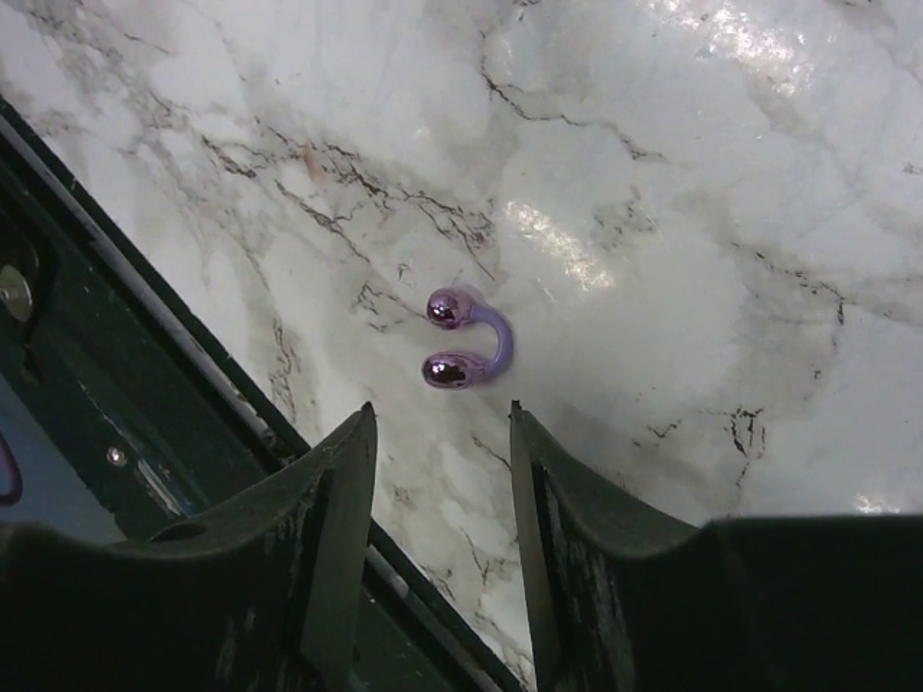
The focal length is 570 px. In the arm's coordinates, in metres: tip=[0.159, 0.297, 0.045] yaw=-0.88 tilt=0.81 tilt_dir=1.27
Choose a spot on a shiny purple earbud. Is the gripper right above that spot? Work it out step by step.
Shiny purple earbud: pixel (453, 309)
Going straight down, the gripper lands at: (495, 392)
Offset right in the picture ≈ -0.010 m
Offset up in the picture ≈ 0.026 m
Picture right, in the arm's axes = (cos(yaw), sin(yaw)) = (cos(-0.88), sin(-0.88)) = (0.637, -0.771)
Picture up, in the arm's axes = (-sin(yaw), cos(yaw)) = (0.771, 0.637)
Move = offset right × picture right + offset up × picture up = -0.010 × (0.637, -0.771) + 0.026 × (0.771, 0.637) = (0.014, 0.024) m
New position = tip + move = (0.159, 0.297) + (0.014, 0.024) = (0.173, 0.321) m
Distance to move = √(0.014² + 0.024²) = 0.028 m
Lined up (within 0.02 m)? 0.028 ≥ 0.02, so no
